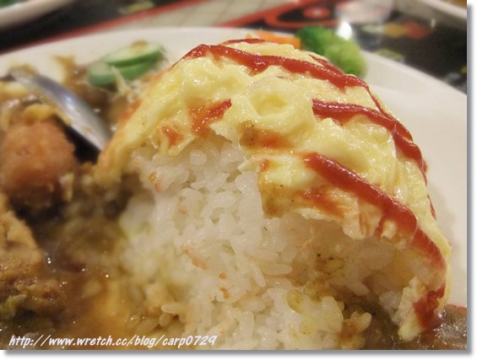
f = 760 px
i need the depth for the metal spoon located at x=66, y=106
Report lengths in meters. approximately 0.357 m
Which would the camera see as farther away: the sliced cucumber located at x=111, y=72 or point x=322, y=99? the sliced cucumber located at x=111, y=72
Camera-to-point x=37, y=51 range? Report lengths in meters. approximately 0.382 m
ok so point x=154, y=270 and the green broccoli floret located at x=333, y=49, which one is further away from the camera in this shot the green broccoli floret located at x=333, y=49
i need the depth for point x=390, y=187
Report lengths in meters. approximately 0.262 m
